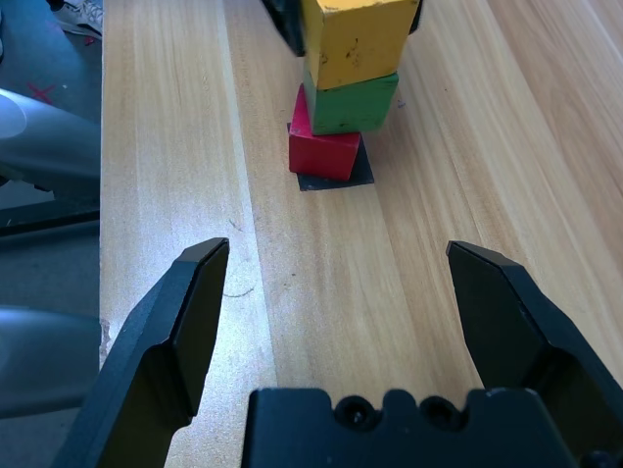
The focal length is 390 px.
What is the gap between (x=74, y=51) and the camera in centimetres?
126.0

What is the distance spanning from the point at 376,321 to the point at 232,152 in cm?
14.4

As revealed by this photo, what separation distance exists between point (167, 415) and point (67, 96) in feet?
4.607

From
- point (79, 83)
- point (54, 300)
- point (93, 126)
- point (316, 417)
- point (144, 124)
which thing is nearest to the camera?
point (316, 417)

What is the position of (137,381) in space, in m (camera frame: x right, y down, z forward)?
(-0.033, 0.028, 0.071)

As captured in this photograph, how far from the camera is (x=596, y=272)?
239 mm

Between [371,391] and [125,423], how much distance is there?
0.163 m

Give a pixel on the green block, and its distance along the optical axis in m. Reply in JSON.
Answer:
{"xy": [352, 103], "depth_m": 0.203}

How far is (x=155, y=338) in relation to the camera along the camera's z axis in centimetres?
7.8

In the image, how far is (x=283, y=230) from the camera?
240mm

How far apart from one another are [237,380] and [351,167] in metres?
0.141

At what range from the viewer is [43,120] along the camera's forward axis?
1.407ft

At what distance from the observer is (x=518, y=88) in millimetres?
295

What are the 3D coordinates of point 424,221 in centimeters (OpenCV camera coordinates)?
(7.2, -0.8, 24.7)

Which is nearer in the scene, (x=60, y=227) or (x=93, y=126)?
(x=93, y=126)

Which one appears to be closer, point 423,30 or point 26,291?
point 423,30

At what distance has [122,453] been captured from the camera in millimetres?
64

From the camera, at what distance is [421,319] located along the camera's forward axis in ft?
0.730
